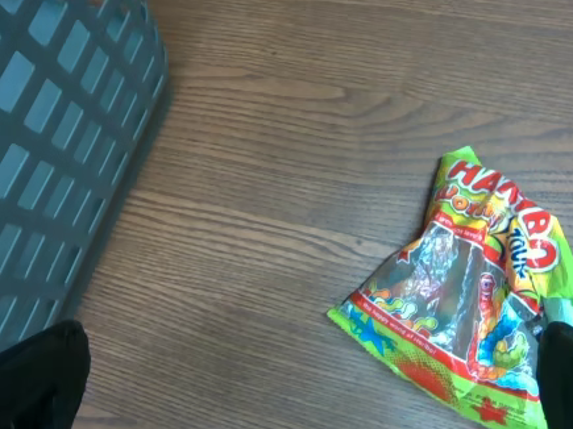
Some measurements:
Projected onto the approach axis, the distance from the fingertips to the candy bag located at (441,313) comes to 14 cm.
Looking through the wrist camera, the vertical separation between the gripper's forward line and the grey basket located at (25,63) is 4 cm up.
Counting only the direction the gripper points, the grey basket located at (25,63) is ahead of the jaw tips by 13 cm.
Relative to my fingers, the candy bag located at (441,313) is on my right.
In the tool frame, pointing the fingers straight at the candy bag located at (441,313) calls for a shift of 8 cm right and 11 cm down.
